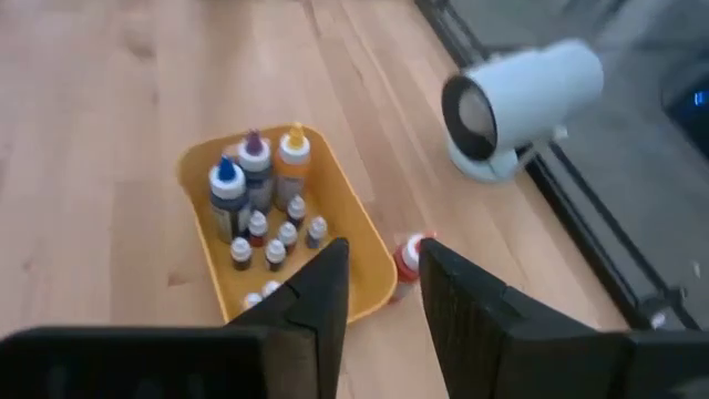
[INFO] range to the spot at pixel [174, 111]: 45 cm
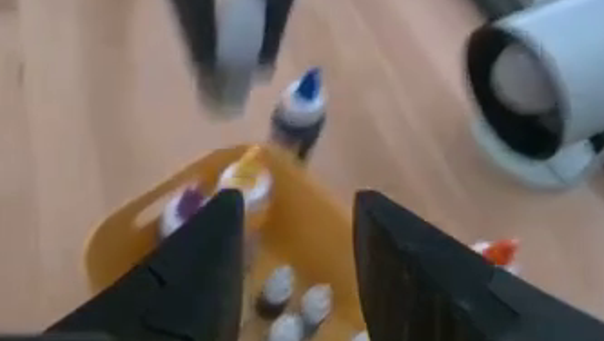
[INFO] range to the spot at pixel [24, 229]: 39 cm
